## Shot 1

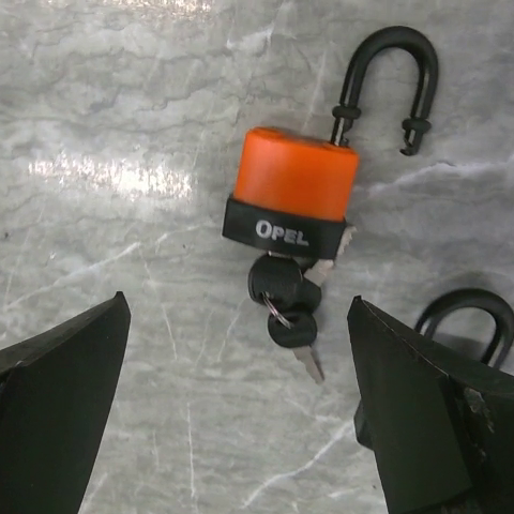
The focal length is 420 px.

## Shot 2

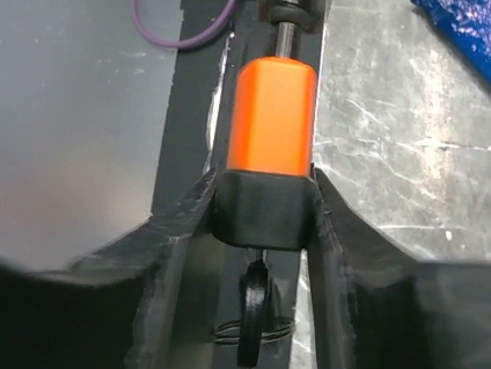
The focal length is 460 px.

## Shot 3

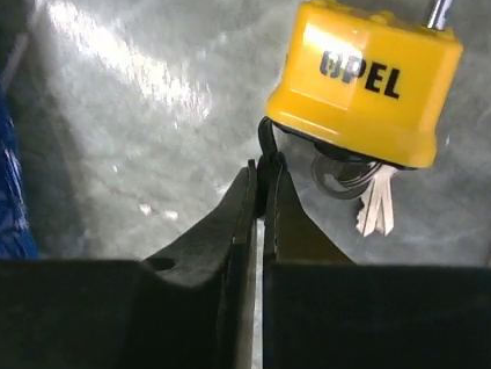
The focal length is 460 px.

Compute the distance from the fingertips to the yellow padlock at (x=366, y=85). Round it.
Looks like 0.05 m.
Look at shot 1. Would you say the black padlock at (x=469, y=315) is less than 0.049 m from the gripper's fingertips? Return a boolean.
False
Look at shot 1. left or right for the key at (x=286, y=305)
The key at (x=286, y=305)? right.
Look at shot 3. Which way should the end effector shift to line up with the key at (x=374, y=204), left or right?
Right!
